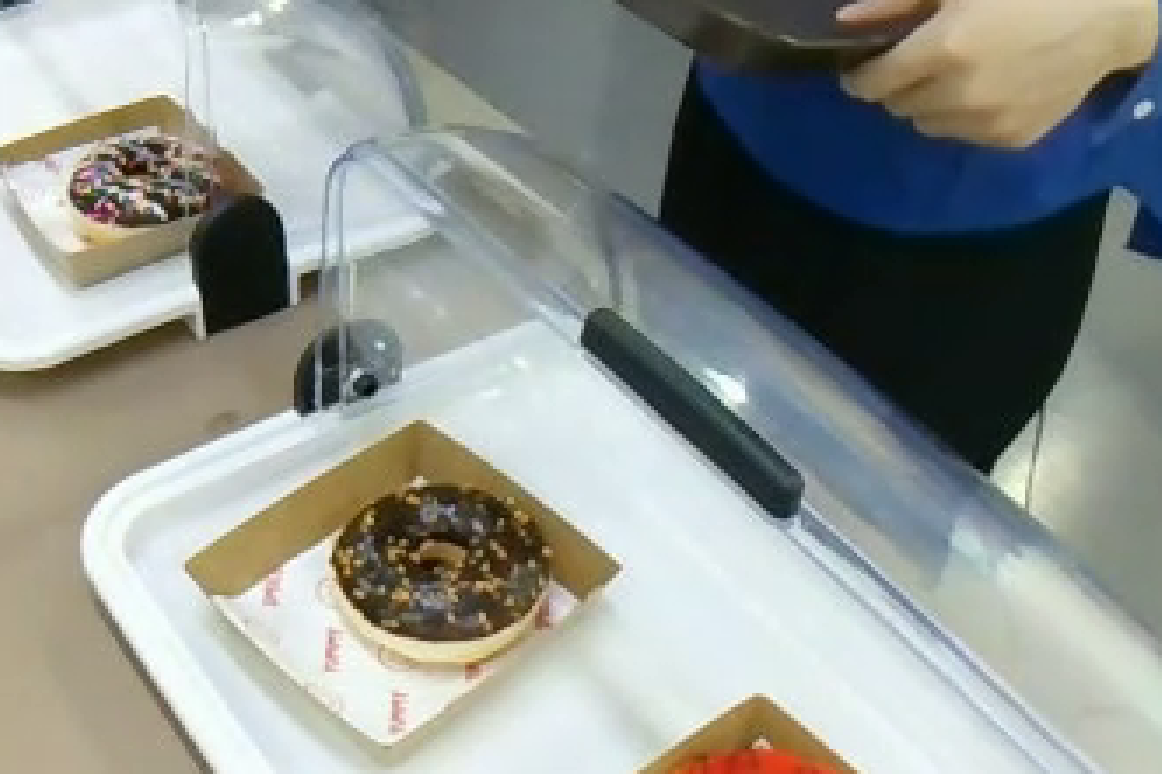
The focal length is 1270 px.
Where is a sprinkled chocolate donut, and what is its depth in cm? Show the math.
Location: (442, 569)
Edges: (332, 561), (548, 585)
Apparent size = √((548 − 332)² + (585 − 561)²) = 217 px
Actual size ≈ 9.4 cm
Distance from the camera = focal length × actual size ÷ apparent size = 1270 × 9.4 ÷ 217 = 55.0 cm
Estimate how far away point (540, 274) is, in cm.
43.8
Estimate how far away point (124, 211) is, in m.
0.682
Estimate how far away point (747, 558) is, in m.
0.597
